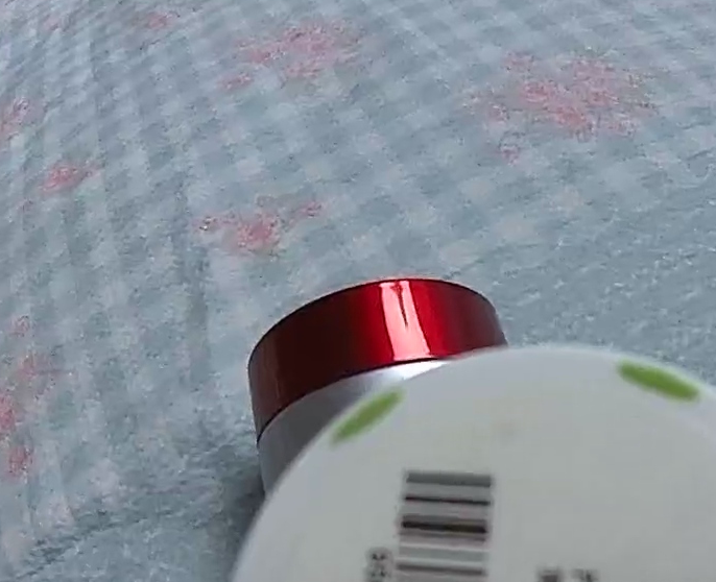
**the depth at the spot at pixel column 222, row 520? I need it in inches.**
5.5 in

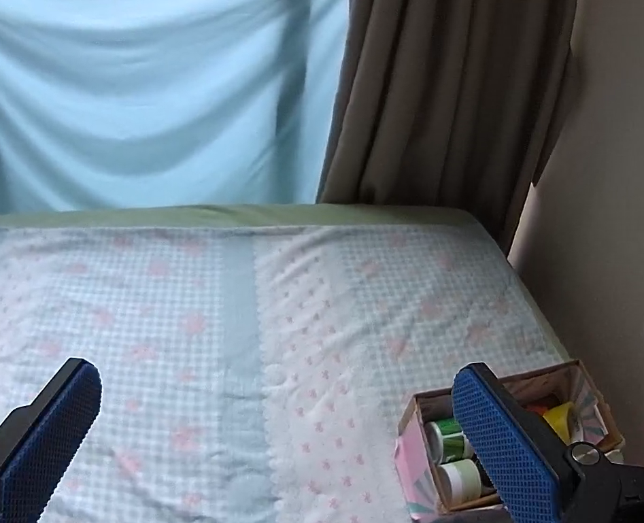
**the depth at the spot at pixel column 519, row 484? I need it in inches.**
3.0 in

